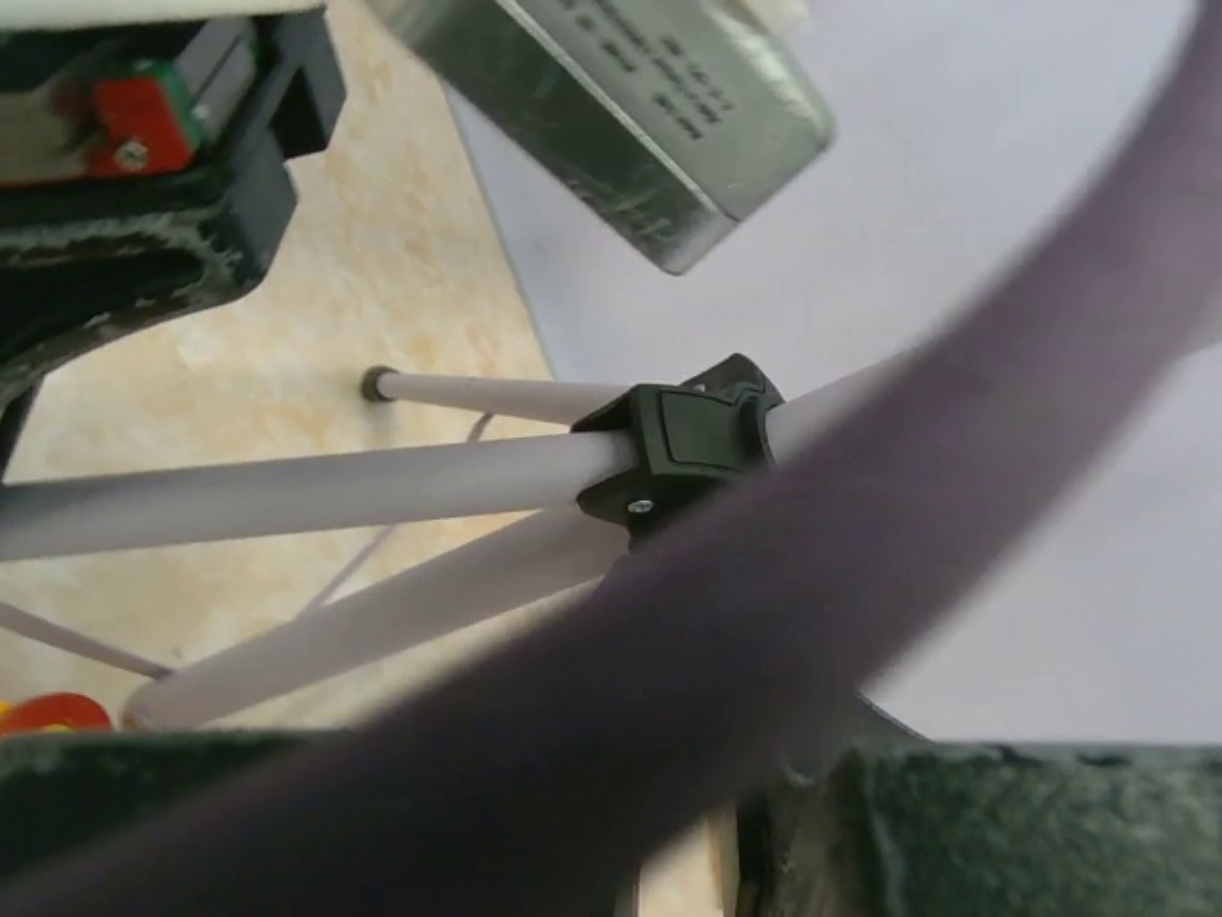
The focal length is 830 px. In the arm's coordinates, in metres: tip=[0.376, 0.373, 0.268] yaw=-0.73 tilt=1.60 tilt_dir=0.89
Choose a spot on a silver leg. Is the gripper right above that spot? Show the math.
Silver leg: pixel (510, 577)
Going straight down, the gripper lands at: (8, 841)
Offset right in the image ≈ 0.008 m
Offset up in the image ≈ 0.027 m
Image right, in the arm's axes = (cos(yaw), sin(yaw)) = (cos(-0.73), sin(-0.73)) = (0.745, -0.667)
Image up, in the arm's axes = (-sin(yaw), cos(yaw)) = (0.667, 0.745)
Move = offset right × image right + offset up × image up = 0.008 × (0.745, -0.667) + 0.027 × (0.667, 0.745) = (0.024, 0.015) m
Target = tip + move = (0.376, 0.373) + (0.024, 0.015) = (0.400, 0.388) m
Length of the move = √(0.024² + 0.015²) = 0.028 m
Lined up (within 0.02 m)? 0.028 ≥ 0.02, so no
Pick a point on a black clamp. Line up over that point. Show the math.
Black clamp: pixel (695, 421)
Going straight down, the gripper lands at: (8, 841)
Offset right in the image ≈ -0.014 m (measured in the arm's xy plane; from this camera angle, the point appears right of the landing spot)
Offset up in the image ≈ 0.021 m
Image right, in the arm's axes = (cos(yaw), sin(yaw)) = (cos(-0.73), sin(-0.73)) = (0.745, -0.667)
Image up, in the arm's axes = (-sin(yaw), cos(yaw)) = (0.667, 0.745)
Move = offset right × image right + offset up × image up = -0.014 × (0.745, -0.667) + 0.021 × (0.667, 0.745) = (0.004, 0.025) m
Target = tip + move = (0.376, 0.373) + (0.004, 0.025) = (0.380, 0.398) m
Length of the move = √(0.004² + 0.025²) = 0.025 m
Already lined up (within 0.02 m)? 0.025 ≥ 0.02, so no
